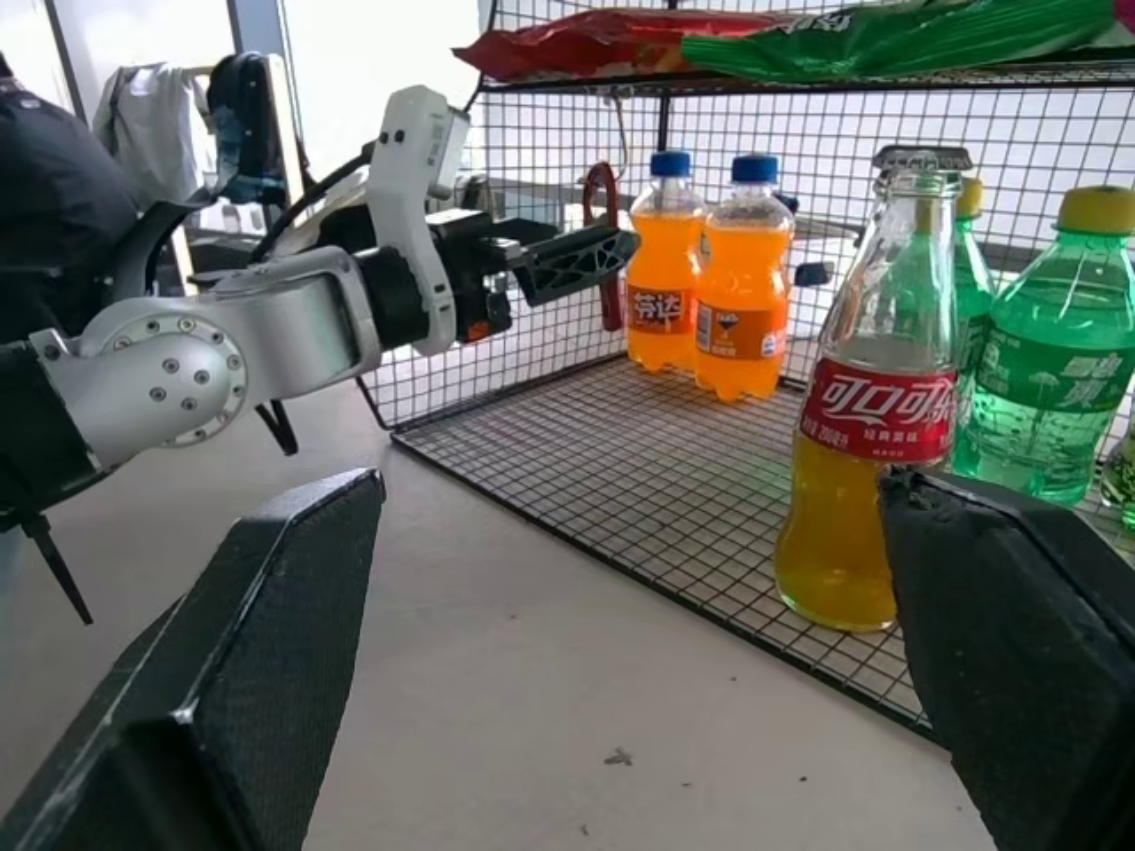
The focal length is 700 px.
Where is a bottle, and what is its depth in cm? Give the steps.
Pixel: (742, 291)
Endpoints: (736, 400), (752, 156)
Apparent size = sqrt((752 - 736)^2 + (400 - 156)^2) = 245 px
Real size: about 15.7 cm
Distance = focal length * real size / apparent size = 700 * 15.7 / 245 = 44.9 cm
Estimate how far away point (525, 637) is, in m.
0.280
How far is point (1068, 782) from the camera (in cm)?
6.2
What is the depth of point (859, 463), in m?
0.254
